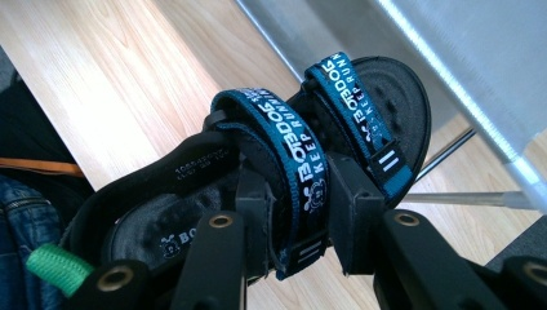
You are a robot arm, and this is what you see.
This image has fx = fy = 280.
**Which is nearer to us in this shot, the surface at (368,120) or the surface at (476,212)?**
The surface at (368,120)

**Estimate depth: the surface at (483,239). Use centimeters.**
34.2 cm

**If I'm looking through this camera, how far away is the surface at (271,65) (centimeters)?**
36.1 cm

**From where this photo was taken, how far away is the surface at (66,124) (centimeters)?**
33.5 cm

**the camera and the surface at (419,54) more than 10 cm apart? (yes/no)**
Yes

